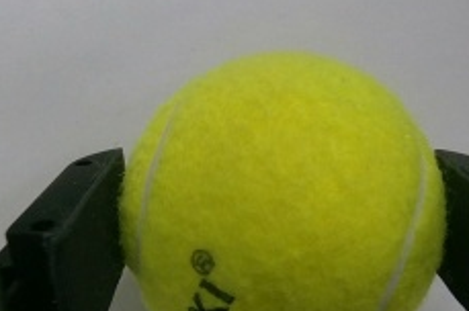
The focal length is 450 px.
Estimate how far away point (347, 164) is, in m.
0.063
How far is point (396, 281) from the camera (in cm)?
6.8
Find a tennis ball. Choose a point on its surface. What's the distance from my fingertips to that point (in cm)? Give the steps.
Where the fingertips would meet: pixel (267, 199), depth ~ 10.8 cm
Tennis ball: pixel (281, 197), depth ~ 6.1 cm
Ahead = object depth - fingertip depth = 6.1 - 10.8 = -4.7 cm
Right of the fingertips ~ 0.0 cm
Down from the fingertips ~ 0.2 cm
Distance = sqrt(ahead**2 + right**2 + down**2) = sqrt((-4.7)**2 + 0.0**2 + 0.2**2) = 4.7 cm
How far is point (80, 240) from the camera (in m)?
0.077
